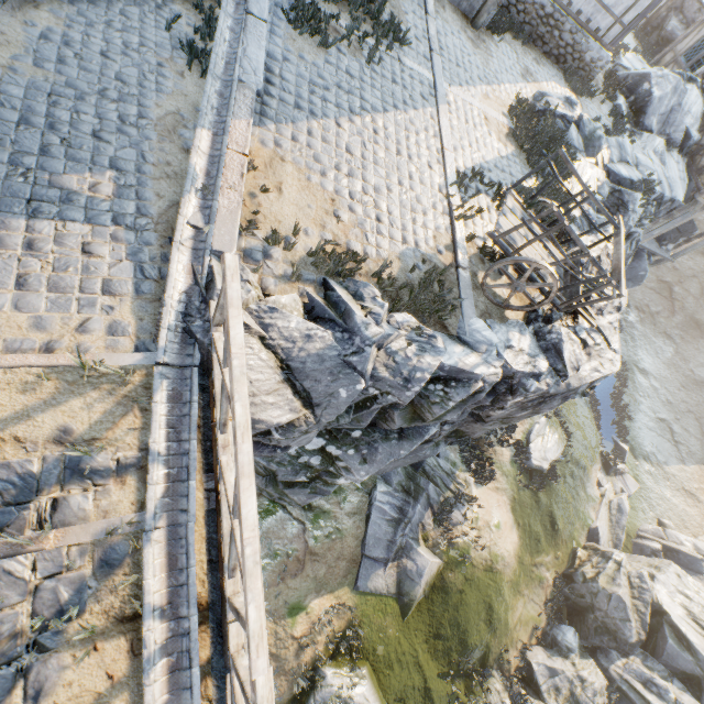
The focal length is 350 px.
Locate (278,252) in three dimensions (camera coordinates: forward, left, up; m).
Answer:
(4.79, 1.00, 1.35)

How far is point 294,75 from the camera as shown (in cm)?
603

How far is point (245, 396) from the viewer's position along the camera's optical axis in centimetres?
269

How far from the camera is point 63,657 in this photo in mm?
2688

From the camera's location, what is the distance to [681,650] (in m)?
14.5

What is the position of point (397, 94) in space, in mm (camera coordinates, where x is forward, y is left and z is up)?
(7266, -942, 5324)

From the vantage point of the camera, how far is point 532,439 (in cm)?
1703

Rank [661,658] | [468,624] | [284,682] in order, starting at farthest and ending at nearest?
[661,658] → [468,624] → [284,682]

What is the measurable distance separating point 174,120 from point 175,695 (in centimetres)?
707

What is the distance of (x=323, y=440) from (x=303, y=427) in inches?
98.4

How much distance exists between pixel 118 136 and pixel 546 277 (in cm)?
691

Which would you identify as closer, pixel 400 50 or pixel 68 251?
pixel 68 251

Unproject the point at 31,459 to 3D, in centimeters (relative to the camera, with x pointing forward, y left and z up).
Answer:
(295, 269, -90)

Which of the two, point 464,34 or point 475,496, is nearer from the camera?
point 464,34

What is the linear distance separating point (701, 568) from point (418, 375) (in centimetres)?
2519

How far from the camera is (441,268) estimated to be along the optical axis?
20.3 ft

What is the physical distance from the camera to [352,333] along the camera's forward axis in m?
4.55

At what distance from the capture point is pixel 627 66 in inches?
584

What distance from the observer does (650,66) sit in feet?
59.2

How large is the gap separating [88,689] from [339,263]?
4890 millimetres

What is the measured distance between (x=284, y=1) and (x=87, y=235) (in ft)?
19.8

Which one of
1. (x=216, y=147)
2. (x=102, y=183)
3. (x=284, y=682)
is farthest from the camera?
(x=284, y=682)

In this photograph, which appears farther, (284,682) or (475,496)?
(475,496)
